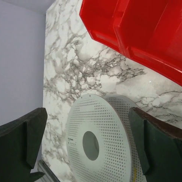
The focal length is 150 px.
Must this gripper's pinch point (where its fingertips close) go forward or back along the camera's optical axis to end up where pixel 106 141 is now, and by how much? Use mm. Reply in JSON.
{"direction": "forward", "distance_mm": 97}

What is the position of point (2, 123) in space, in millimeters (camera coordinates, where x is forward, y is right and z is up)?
(658, -390, -145)

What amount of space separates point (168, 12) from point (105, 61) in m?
0.16

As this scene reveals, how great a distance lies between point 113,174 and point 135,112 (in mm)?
151

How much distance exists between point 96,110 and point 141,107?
0.08 meters

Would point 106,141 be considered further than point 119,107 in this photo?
No

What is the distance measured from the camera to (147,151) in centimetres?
10.2

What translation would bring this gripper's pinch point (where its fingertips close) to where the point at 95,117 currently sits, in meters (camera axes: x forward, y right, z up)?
(0.122, 0.011, -0.027)

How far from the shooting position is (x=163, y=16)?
23.4 cm

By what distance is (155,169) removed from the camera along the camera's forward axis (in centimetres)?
8.9

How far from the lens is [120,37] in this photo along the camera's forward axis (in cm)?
22.5

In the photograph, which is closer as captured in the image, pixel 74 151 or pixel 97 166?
pixel 97 166

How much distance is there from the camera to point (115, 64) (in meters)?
0.33

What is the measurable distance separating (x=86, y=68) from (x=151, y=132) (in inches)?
13.32

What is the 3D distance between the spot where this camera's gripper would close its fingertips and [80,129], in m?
0.17

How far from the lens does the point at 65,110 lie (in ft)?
1.69

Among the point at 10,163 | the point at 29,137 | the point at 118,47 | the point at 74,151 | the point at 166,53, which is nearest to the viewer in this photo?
the point at 10,163

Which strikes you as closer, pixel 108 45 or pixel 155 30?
pixel 155 30

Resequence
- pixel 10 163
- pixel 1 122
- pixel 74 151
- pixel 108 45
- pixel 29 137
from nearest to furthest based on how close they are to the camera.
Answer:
pixel 10 163
pixel 29 137
pixel 108 45
pixel 74 151
pixel 1 122

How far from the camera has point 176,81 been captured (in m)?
0.19

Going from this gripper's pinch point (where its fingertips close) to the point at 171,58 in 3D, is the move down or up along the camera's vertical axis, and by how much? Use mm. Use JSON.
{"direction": "up", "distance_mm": 63}

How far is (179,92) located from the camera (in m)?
0.22

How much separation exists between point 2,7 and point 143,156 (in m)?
0.80

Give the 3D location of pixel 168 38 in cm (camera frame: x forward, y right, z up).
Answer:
(22.8, 12.1, 8.1)

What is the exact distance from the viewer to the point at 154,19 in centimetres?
23.3

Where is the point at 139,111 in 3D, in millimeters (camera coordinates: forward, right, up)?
(126, 42, -18)

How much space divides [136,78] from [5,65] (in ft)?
1.99
